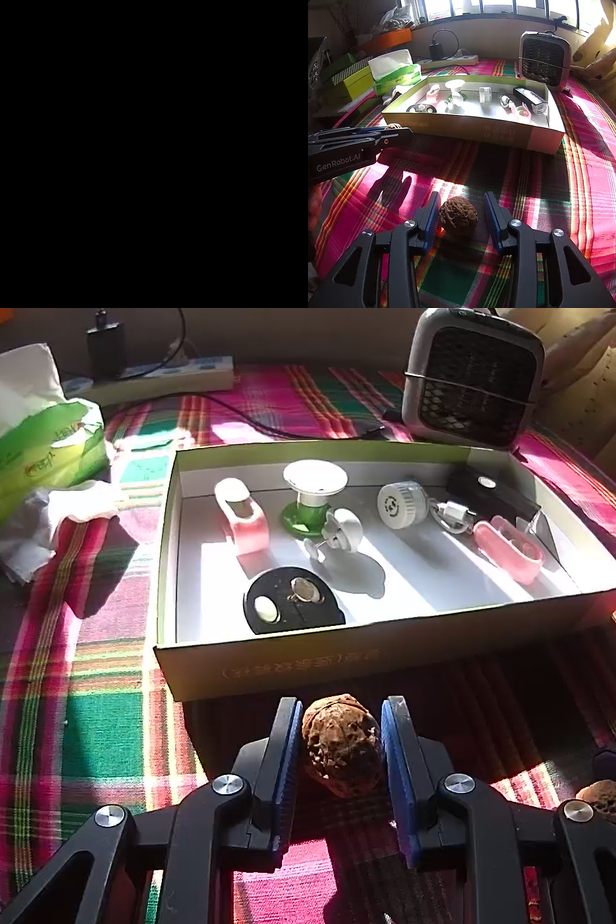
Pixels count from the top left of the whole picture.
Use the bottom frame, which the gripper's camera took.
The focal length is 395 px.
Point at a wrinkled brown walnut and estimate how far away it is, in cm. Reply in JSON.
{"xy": [341, 743], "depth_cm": 10.1}
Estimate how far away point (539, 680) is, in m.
0.175
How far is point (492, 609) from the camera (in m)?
0.149
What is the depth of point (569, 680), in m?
0.178
